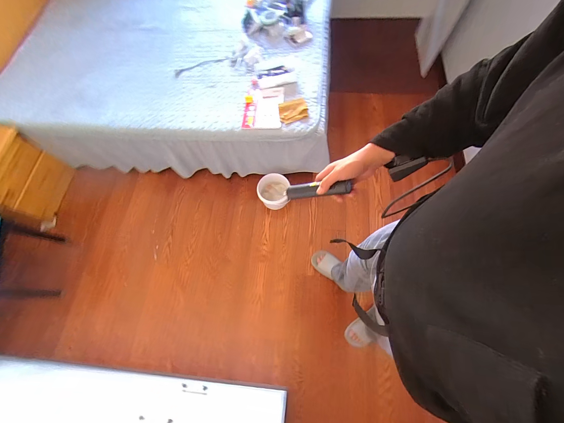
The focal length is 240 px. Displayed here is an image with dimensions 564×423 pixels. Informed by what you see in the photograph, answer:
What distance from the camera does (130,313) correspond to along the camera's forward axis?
1.416 m

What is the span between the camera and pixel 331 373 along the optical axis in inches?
49.38

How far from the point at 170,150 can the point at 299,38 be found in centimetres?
102.3

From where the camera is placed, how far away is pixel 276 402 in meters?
1.136

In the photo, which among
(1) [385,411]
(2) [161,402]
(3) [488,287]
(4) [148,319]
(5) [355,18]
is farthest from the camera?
(5) [355,18]

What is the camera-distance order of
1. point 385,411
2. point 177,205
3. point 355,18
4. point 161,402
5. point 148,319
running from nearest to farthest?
point 161,402 → point 385,411 → point 148,319 → point 177,205 → point 355,18

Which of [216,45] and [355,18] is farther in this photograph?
[355,18]

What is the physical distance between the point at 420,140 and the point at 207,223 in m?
1.340

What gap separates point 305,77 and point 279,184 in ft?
2.079

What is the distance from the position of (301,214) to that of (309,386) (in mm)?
932

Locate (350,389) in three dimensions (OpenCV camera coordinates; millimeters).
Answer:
(346, 896, 1221)

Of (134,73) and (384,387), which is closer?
(384,387)

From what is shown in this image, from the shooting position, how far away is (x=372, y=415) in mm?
1171

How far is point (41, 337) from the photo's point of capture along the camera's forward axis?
131.7cm

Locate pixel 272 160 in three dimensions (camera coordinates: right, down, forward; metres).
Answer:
(-0.055, -0.301, 1.445)

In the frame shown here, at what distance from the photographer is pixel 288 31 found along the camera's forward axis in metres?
1.477

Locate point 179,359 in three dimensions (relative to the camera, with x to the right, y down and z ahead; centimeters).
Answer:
(-55.5, 79.6, 130.9)

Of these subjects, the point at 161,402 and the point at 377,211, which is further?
the point at 377,211

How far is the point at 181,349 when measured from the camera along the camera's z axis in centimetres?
133.1

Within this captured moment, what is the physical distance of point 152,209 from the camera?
1583 mm

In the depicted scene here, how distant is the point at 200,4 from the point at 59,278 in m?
2.024

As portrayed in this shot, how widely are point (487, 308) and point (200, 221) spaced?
1.517m

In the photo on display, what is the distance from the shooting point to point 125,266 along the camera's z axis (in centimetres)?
150.7
